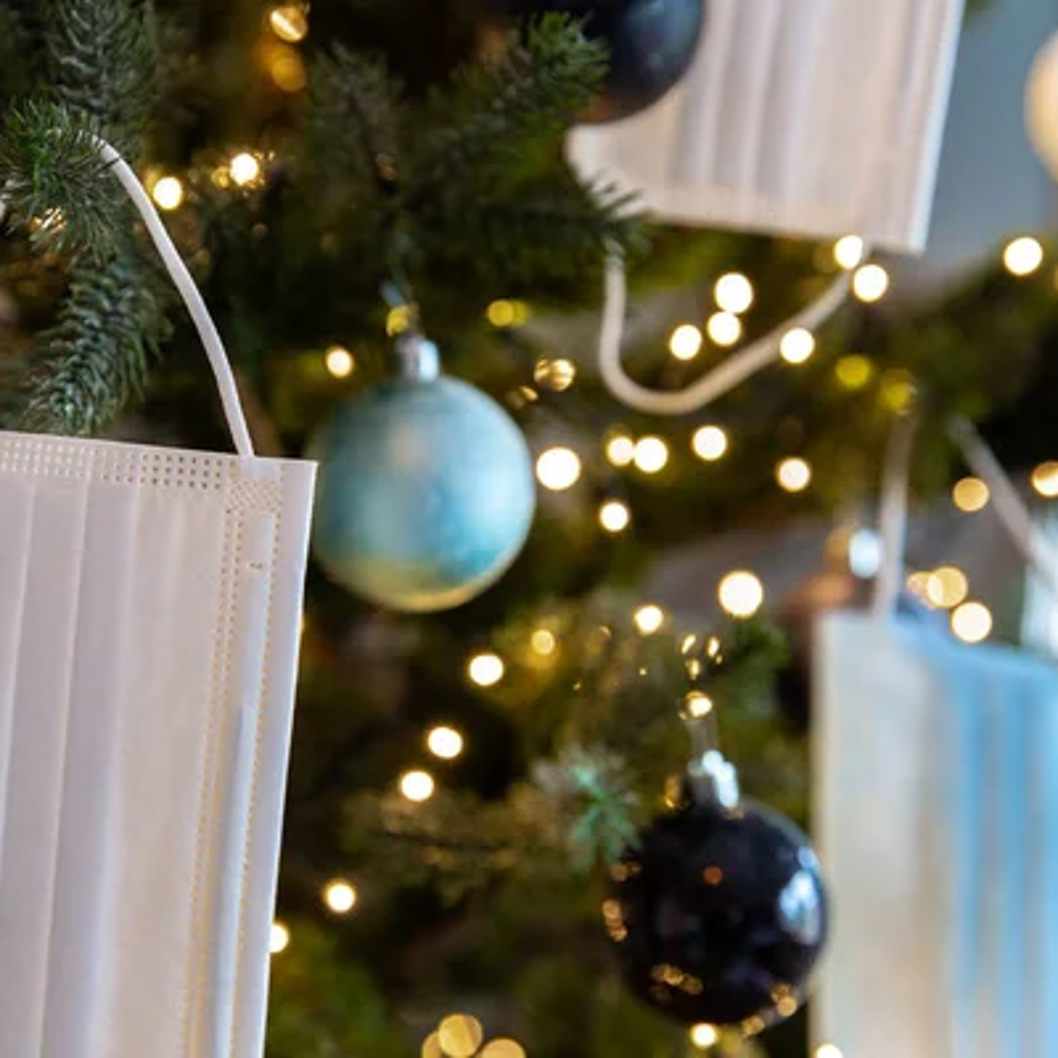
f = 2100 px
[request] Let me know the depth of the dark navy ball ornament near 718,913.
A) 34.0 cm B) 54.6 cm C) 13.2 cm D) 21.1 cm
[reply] B
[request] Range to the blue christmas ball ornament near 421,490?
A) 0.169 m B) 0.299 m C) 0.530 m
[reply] C
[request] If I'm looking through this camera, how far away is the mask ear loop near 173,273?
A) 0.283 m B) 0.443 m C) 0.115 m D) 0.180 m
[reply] B
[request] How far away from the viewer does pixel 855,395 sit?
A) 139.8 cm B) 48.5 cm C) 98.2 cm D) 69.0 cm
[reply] D
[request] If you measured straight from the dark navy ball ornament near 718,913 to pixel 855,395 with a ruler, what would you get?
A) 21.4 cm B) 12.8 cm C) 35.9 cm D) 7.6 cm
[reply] A
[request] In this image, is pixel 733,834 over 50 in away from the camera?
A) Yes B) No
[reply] B
